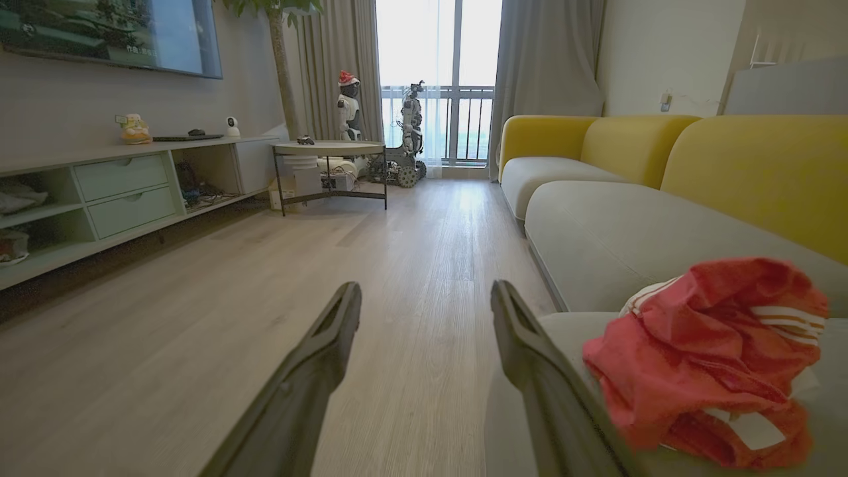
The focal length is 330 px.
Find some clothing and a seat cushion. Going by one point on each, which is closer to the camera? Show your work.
Clothing: at (696, 362), depth ≈ 25.6 cm
Seat cushion: at (528, 171), depth ≈ 196.6 cm
Comparison: 25.6 < 196.6
Closer: clothing
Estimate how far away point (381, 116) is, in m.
3.643
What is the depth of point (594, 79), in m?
3.226
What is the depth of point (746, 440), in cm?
21.5
